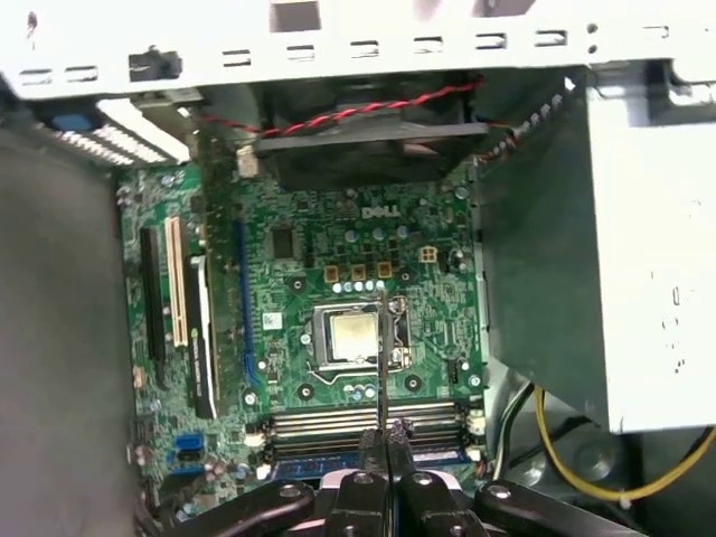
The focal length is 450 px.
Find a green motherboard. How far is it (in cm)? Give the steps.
Pixel: (266, 291)
Opposite edges: (131, 331), (478, 311)
Size in the image = √((478 - 131)² + (331 - 311)²) = 348 px
Physical size ≈ 24.3 cm
Depth = focal length × physical size / size in the image = 450 × 24.3 / 348 = 31.4 cm
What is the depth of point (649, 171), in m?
0.169
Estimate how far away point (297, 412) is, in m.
0.309
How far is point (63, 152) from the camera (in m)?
0.250
